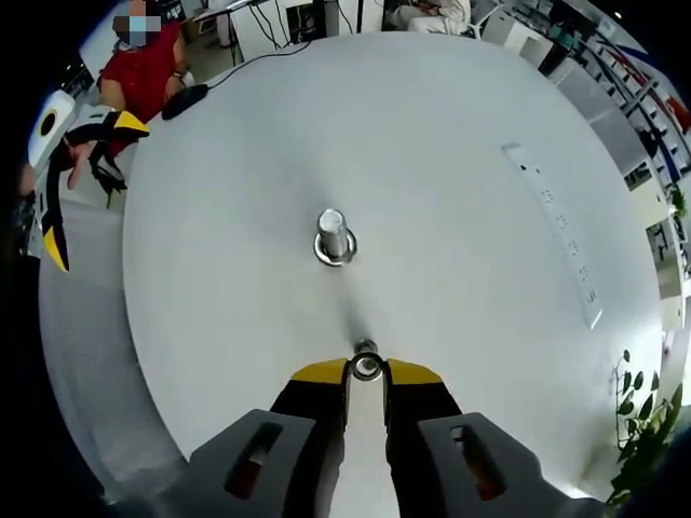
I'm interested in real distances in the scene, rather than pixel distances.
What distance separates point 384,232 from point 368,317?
8.1 centimetres

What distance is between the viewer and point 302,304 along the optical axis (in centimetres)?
19.8

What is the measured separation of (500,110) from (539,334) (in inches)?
14.32

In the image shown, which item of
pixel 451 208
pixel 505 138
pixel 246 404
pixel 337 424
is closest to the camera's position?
pixel 337 424

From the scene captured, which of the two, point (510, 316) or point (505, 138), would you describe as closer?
point (510, 316)

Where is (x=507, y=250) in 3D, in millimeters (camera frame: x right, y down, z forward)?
(169, -13, 214)

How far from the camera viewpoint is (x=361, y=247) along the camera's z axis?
211 millimetres

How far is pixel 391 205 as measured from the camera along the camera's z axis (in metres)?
0.222

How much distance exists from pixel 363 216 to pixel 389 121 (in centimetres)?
14.5

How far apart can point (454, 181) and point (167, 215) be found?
35.7 cm

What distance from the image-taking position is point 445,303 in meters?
0.200

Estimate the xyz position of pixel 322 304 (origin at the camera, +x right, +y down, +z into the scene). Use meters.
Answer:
(-0.029, 0.037, 0.199)

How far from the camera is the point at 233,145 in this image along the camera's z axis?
243mm

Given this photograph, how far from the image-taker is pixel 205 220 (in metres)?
0.217

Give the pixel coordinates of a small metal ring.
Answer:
[367, 366]

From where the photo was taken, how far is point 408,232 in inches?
8.49

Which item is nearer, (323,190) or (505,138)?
(323,190)

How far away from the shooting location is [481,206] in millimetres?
225
